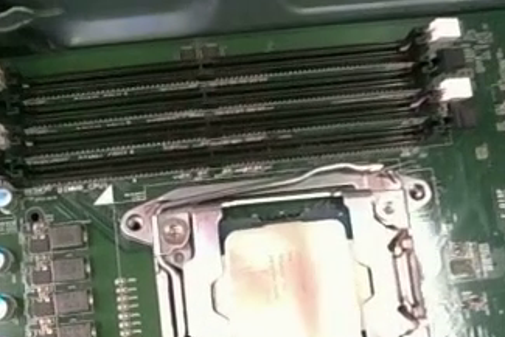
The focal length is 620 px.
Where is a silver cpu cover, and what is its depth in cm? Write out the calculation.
Location: (289, 295)
Opposite edges: (161, 305), (419, 282)
Size in pixels = √((419 − 161)² + (305 − 282)²) = 259 px
Actual size ≈ 8.2 cm
Depth = focal length × actual size ÷ size in pixels = 620 × 8.2 ÷ 259 = 19.6 cm
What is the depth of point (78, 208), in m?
0.202
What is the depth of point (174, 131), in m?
0.204
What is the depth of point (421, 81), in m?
0.206
